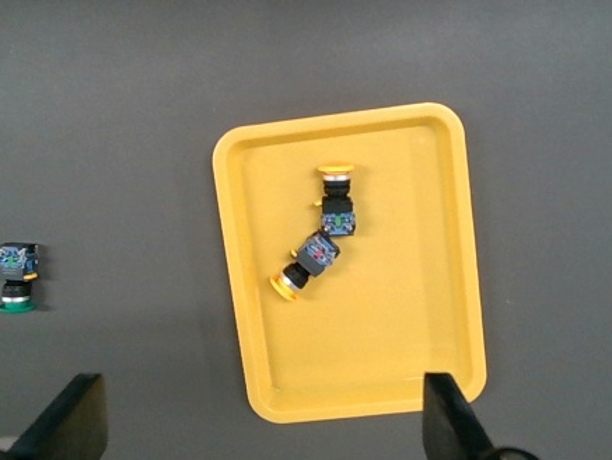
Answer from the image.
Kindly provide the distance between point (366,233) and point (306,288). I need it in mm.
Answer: 92 mm
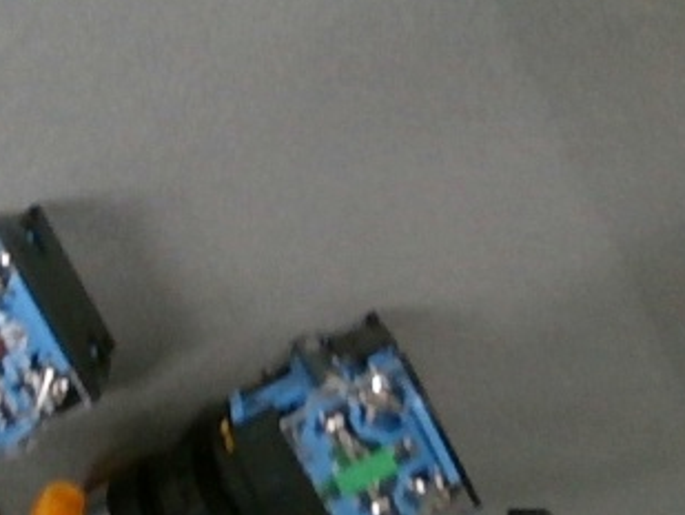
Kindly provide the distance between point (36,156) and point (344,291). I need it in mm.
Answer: 66 mm
